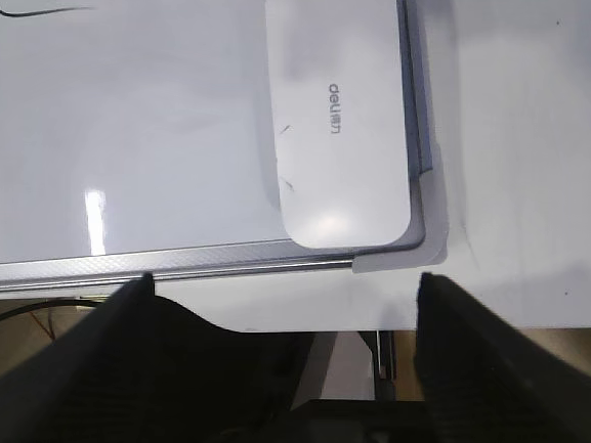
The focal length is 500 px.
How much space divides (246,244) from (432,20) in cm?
15.7

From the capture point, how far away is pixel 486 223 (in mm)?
271

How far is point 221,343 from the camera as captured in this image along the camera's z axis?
307 millimetres

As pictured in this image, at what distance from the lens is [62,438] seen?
7.4cm

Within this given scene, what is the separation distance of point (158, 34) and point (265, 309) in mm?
171

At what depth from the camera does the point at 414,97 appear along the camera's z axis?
0.26m

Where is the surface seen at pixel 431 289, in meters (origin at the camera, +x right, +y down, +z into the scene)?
(0.030, 0.015, 0.111)

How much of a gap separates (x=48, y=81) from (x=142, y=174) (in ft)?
0.27

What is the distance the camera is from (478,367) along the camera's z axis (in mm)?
89

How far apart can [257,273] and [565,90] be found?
7.39 inches

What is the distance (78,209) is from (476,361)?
272mm

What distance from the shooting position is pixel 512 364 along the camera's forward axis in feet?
0.26

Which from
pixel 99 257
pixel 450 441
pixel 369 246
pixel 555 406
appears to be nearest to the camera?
pixel 555 406

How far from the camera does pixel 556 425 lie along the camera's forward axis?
68mm

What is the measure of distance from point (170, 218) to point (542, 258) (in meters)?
0.21

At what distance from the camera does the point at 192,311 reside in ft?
1.00

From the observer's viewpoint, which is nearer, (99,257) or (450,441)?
(450,441)

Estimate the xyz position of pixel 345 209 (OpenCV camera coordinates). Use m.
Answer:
(0.024, -0.006, 0.242)

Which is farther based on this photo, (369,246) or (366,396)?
(366,396)

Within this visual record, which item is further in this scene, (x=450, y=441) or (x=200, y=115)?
(x=200, y=115)

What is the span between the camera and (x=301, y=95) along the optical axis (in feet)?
0.78

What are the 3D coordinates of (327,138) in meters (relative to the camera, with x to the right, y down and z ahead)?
(0.015, -0.039, 0.237)

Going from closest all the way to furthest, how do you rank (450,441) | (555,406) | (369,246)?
(555,406) < (450,441) < (369,246)
